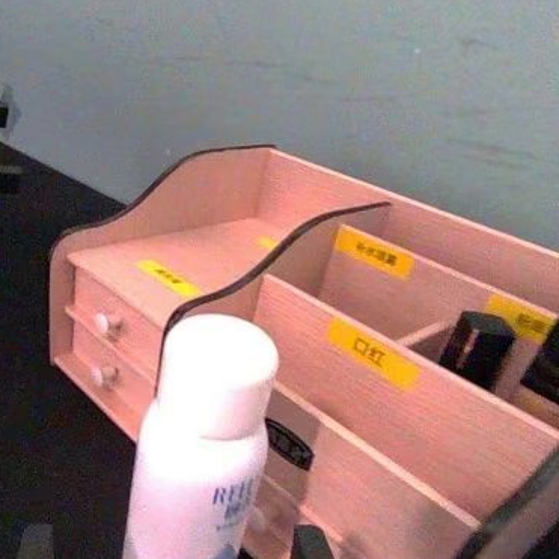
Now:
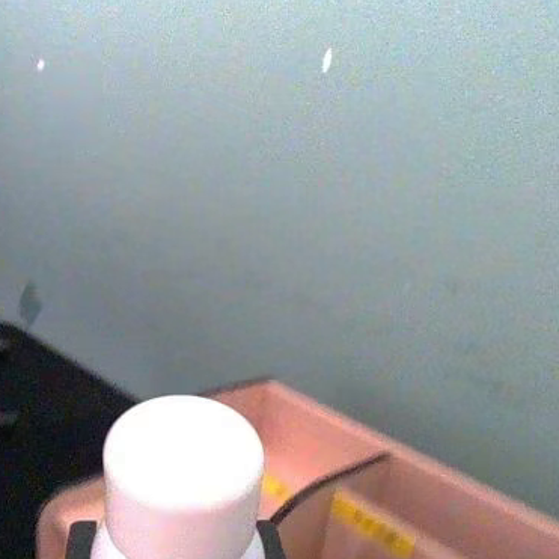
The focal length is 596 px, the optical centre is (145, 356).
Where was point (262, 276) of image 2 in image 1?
[265, 52]
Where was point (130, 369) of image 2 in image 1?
[115, 171]
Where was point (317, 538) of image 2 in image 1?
[319, 272]
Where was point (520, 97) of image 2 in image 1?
out of view
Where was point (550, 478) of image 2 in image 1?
[529, 234]
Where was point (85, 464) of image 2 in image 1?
hidden
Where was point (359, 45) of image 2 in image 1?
out of view
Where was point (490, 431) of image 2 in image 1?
[479, 195]
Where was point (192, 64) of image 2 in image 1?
out of view
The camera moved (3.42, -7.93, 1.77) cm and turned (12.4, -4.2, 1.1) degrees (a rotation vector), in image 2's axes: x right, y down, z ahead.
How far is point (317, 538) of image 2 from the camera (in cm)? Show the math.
Same point in image 1: (319, 272)
Lens distortion: small
With the camera's turn undone = (319, 272) rotated by (-12.4, 4.2, -1.1) degrees = (366, 397)
Disparity in y = 397 - 538 = -141 px
Pixels from centre = 397 - 356 = 41 px
Depth = (focal length × move down - pixels from centre × move ahead) / disparity = (596 × (-7.93) - 41 × 1.77) / (-141) = (-4726.28 - 72.57) / (-141) = -4798.85 / (-141) = 34.0 cm
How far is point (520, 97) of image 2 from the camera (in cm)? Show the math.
Same point in image 1: out of view, so can't triangulate
Estimated depth ≈ 34.4 cm
